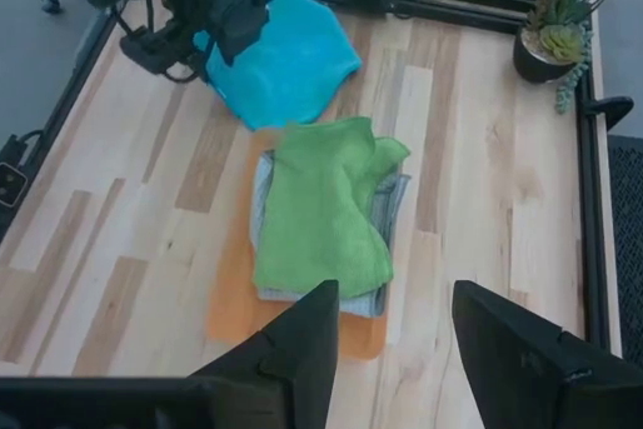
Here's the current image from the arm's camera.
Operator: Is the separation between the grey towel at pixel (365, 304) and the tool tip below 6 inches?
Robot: No
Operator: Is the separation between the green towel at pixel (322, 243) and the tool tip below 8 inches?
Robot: No
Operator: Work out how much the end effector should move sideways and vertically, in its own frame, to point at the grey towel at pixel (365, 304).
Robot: Left: 0.1 inches, down: 6.6 inches
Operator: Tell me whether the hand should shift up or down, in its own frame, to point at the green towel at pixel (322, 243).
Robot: Down
